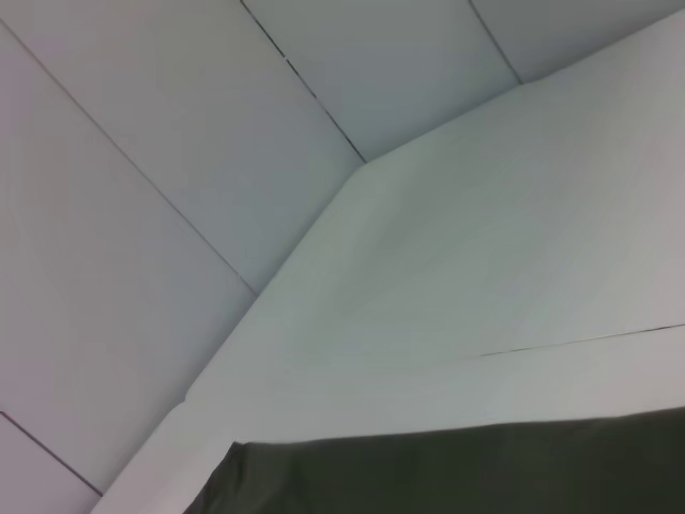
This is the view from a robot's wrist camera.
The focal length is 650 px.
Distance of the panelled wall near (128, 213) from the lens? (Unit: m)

0.968 metres from the camera.

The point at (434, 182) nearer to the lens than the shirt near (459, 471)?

No

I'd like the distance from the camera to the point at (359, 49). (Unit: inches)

42.8 inches or so.

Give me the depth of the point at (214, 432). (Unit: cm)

I'd say 78.2 centimetres.

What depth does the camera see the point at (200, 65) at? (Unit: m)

Somewhere near 1.074 metres.

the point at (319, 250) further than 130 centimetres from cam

No

